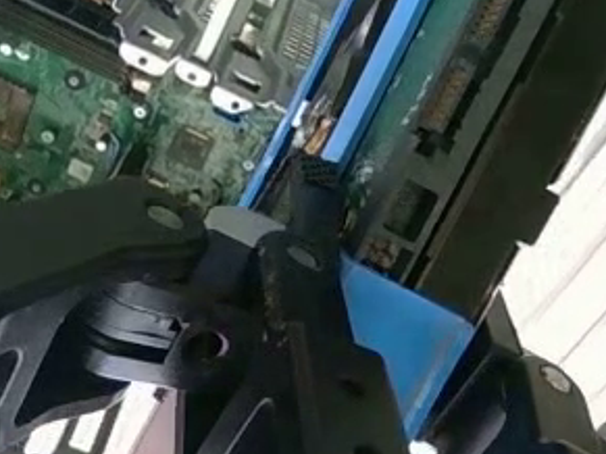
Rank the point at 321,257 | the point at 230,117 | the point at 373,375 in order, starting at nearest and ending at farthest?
the point at 373,375
the point at 321,257
the point at 230,117

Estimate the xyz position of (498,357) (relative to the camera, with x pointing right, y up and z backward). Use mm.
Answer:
(31, -21, -129)

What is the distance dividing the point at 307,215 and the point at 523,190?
0.034 m

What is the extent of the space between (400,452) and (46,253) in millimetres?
45

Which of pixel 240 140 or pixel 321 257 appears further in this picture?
pixel 240 140

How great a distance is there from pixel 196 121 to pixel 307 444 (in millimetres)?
396

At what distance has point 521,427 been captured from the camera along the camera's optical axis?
11.2cm

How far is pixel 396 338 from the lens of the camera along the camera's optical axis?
126 millimetres

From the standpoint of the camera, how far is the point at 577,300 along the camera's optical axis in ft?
1.730

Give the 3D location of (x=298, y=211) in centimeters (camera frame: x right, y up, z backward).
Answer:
(-0.1, 0.2, -13.6)

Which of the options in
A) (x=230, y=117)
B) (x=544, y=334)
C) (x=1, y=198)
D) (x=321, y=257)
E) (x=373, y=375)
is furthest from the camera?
(x=544, y=334)

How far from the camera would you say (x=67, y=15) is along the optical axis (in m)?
0.429

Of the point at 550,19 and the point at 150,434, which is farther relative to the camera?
the point at 150,434

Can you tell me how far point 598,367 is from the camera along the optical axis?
1.813 feet

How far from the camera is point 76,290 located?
93mm

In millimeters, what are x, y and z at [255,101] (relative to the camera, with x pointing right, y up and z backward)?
(-17, 45, -304)

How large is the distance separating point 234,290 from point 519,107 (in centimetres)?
5.0

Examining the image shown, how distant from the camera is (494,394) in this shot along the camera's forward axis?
125 millimetres

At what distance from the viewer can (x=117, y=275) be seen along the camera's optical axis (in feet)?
0.326

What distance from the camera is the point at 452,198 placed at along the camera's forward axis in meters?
0.126

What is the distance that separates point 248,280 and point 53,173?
39.7 cm

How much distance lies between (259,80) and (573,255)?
11.02 inches
